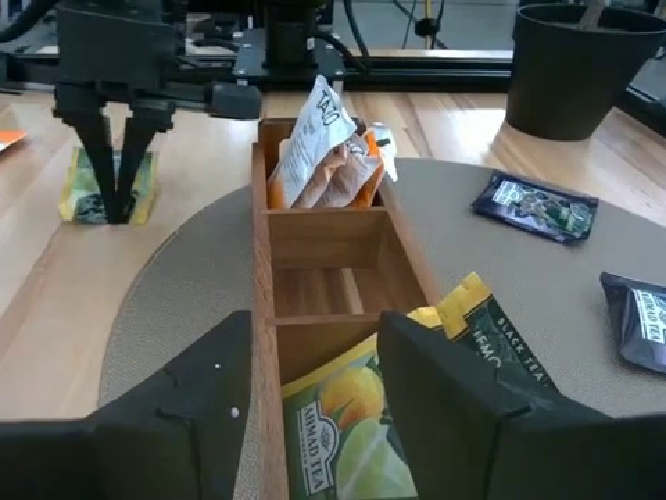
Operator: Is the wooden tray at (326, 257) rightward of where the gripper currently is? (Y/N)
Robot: Y
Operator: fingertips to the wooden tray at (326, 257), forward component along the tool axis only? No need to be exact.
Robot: 14 cm
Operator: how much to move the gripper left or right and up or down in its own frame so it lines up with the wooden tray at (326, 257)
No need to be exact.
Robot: 2 cm to the right; 4 cm down
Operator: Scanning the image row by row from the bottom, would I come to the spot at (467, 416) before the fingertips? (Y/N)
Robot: Y
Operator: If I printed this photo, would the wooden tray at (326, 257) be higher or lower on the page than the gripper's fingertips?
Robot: higher
